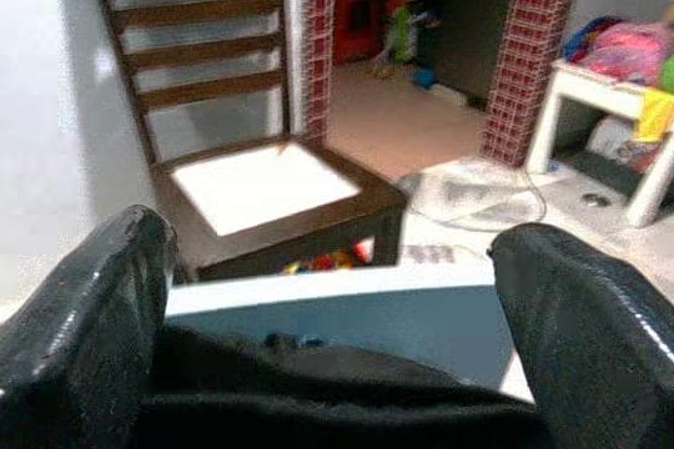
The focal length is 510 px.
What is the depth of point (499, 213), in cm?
156.3
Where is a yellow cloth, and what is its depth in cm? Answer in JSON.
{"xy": [662, 104], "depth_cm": 135.6}
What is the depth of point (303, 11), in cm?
114.5
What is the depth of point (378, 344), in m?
0.416
